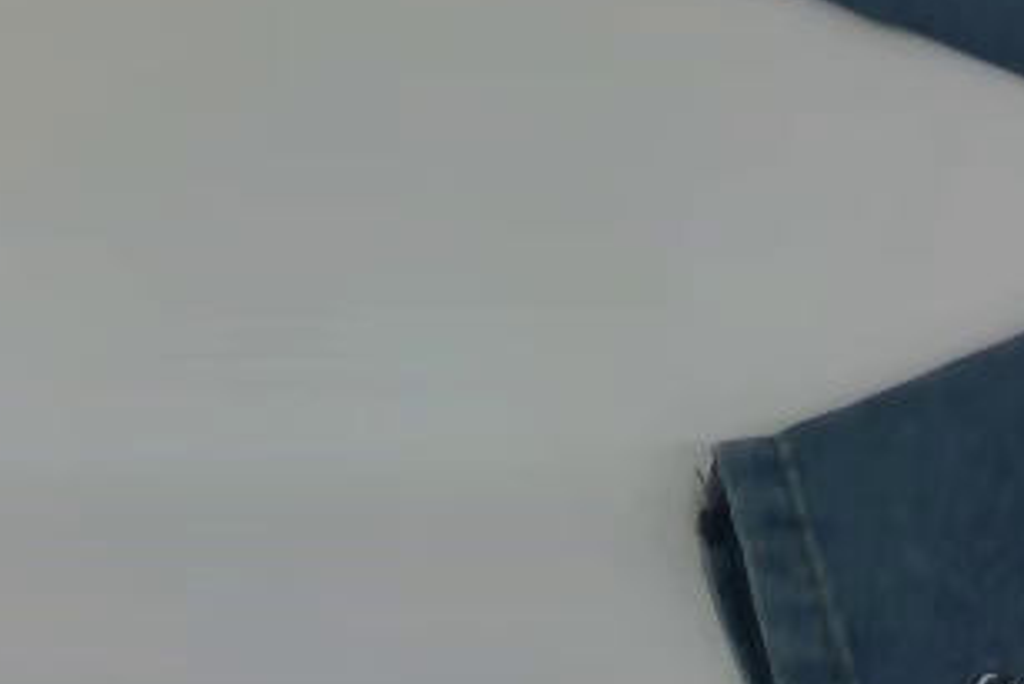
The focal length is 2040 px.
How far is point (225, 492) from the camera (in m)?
0.496
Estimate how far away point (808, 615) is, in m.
0.468
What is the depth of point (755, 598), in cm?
46.7
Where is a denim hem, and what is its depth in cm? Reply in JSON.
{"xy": [768, 578], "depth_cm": 46.9}
